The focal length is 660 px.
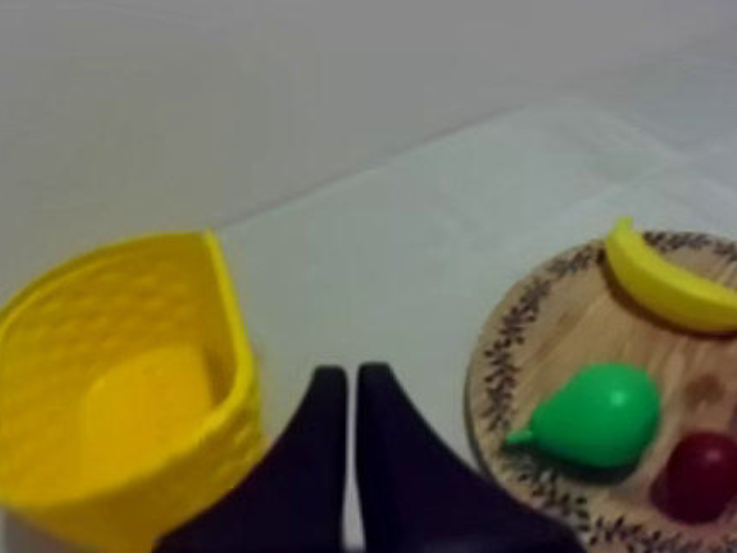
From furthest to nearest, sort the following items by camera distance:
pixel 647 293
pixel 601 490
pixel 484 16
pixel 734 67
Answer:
1. pixel 734 67
2. pixel 484 16
3. pixel 647 293
4. pixel 601 490

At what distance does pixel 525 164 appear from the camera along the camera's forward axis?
0.71m

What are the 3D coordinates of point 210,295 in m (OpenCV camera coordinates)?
(-0.123, 0.015, 0.506)

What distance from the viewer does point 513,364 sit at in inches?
18.86

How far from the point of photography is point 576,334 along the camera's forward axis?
0.50 metres

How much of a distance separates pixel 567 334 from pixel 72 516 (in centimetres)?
37.5

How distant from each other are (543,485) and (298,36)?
1.578 ft

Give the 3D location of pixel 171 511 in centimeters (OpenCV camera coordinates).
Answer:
(-11.4, 13.7, 35.4)

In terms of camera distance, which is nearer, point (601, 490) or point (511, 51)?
point (601, 490)

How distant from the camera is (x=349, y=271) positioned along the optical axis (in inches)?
24.28

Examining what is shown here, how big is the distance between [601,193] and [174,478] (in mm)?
504

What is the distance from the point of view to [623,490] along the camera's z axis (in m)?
0.39

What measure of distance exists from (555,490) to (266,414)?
22.6 centimetres

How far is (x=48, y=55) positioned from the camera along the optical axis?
52.5 centimetres

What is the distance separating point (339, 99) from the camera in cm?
69.1

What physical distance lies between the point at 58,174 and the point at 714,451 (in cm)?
59.7

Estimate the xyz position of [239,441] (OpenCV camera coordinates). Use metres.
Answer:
(-0.074, 0.095, 0.367)

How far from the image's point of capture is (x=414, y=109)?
74.1 cm

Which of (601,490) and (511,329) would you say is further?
(511,329)

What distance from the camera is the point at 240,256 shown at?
2.156 feet

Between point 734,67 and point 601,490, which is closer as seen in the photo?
point 601,490

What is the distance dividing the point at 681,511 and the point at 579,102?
59.2 centimetres

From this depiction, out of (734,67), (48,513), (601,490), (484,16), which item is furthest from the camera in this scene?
(734,67)
